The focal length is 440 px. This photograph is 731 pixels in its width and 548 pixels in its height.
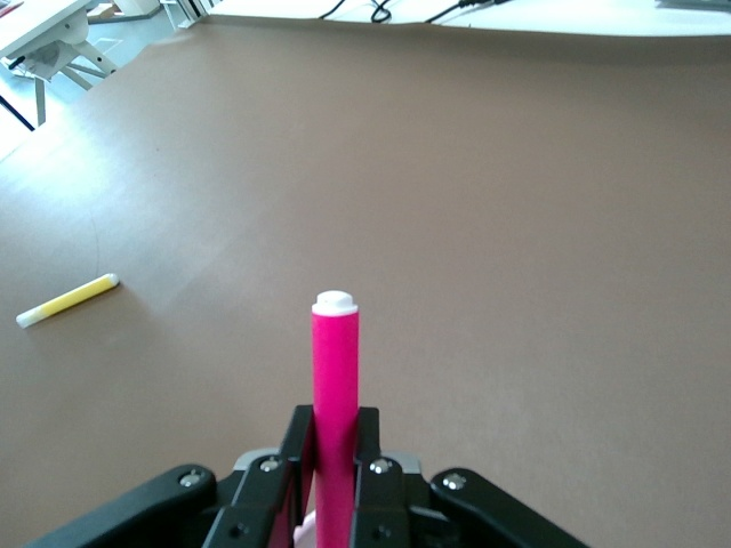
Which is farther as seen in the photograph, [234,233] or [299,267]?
[234,233]

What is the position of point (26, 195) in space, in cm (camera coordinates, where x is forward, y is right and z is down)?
(76.7, -59.9, -14.0)

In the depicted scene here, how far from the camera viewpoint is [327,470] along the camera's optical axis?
14.5 cm

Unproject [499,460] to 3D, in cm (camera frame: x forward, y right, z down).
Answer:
(28.5, 8.5, 12.0)

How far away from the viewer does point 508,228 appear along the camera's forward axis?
15.64 inches

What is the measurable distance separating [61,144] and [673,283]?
40.63 inches

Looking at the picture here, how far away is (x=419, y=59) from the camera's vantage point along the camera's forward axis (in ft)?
2.057

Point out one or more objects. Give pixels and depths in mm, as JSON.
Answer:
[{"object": "magenta pen", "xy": [336, 387], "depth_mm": 140}]

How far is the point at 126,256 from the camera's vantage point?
0.558 metres

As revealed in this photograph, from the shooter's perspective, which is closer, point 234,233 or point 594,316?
point 594,316

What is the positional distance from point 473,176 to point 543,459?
0.915 feet

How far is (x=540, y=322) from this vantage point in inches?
13.14

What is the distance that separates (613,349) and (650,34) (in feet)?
1.347

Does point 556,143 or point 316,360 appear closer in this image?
point 316,360

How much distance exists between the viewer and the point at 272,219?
0.511 m

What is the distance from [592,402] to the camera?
0.949 ft

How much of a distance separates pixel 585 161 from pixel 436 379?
0.256m

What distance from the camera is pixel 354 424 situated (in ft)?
0.474
